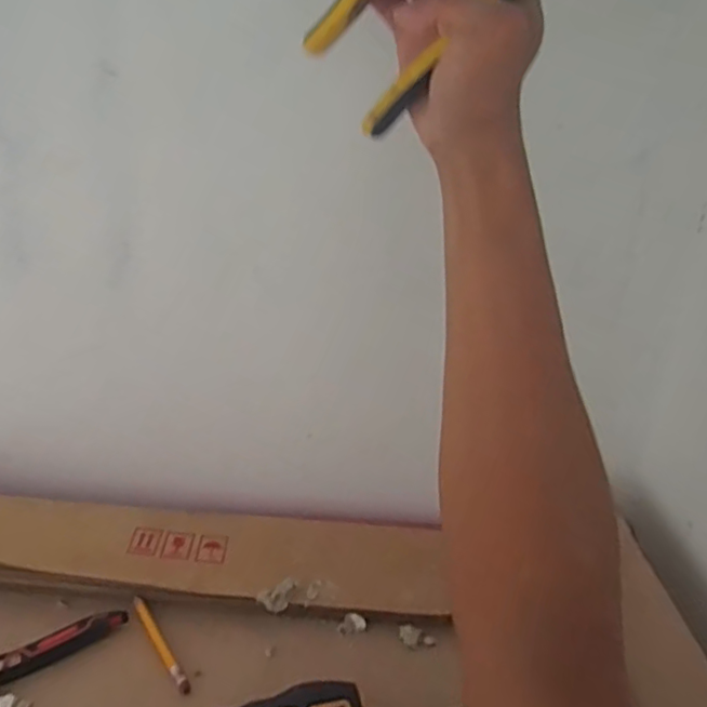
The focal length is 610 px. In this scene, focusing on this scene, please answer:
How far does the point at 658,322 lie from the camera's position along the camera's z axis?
1.725 feet

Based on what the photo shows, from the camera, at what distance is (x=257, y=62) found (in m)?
0.467

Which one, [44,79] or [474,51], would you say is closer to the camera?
[474,51]

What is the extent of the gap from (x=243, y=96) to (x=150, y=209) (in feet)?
0.410

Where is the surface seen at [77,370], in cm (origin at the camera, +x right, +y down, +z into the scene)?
(-26.1, 1.4, 55.8)

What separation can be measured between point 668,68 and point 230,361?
431 millimetres

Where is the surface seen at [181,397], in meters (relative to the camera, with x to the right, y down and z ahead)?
(-0.164, 0.038, 0.572)

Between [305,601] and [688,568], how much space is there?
0.971ft

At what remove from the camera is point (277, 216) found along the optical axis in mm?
531

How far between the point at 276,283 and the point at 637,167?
0.315 meters

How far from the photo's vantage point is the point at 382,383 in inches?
22.35

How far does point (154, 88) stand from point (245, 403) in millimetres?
295

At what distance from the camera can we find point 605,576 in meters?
0.306

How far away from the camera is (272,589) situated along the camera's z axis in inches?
20.74

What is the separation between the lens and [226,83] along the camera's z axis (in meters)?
0.470

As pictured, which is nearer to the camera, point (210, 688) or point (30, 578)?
point (210, 688)

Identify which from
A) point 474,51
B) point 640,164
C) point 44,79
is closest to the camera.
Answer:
point 474,51

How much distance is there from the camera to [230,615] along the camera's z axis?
51.5cm

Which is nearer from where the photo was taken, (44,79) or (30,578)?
(44,79)

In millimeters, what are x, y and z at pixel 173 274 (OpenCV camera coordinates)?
(-163, -72, 530)

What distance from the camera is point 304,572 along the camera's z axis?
1.781 ft

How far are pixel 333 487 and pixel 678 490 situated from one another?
0.276 m

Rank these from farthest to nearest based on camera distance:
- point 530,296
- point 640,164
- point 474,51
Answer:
point 640,164 > point 530,296 > point 474,51
